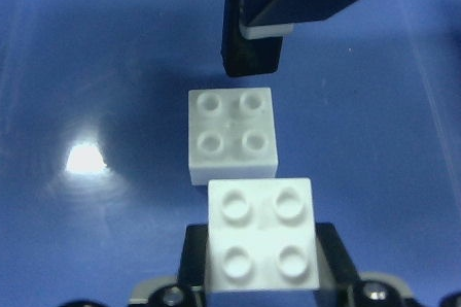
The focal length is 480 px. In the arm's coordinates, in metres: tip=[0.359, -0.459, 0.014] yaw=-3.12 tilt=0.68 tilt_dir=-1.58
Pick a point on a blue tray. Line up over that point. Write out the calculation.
Blue tray: at (68, 30)
Going straight down, the gripper lands at: (259, 255)
Offset right in the picture: about -0.085 m
Offset up in the picture: about 0.105 m
Picture right, in the arm's axes = (cos(yaw), sin(yaw)) = (cos(-3.12), sin(-3.12)) = (-1.000, -0.022)
Picture up, in the arm's axes = (-sin(yaw), cos(yaw)) = (0.022, -1.000)
Move = offset right * picture right + offset up * picture up = -0.085 * (-1.000, -0.022) + 0.105 * (0.022, -1.000) = (0.087, -0.103) m
Goal = tip + move = (0.359, -0.459) + (0.087, -0.103) = (0.446, -0.562) m
Length of the move = sqrt(0.087^2 + (-0.103)^2) = 0.135 m
Already lined up (within 0.02 m)? 0.135 >= 0.02, so no
